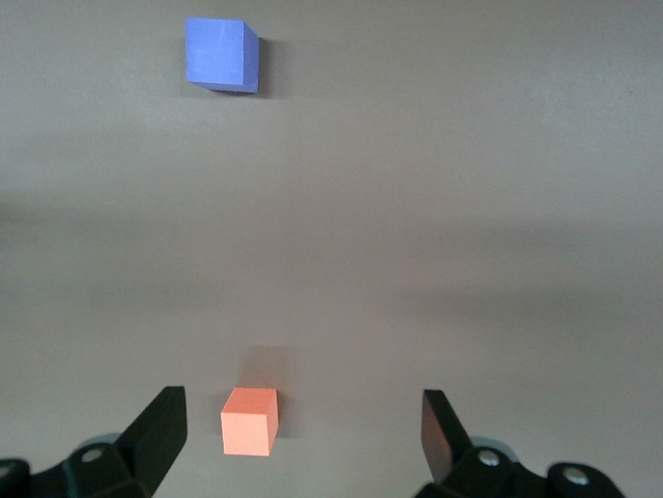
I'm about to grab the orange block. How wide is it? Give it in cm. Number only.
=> 7.7
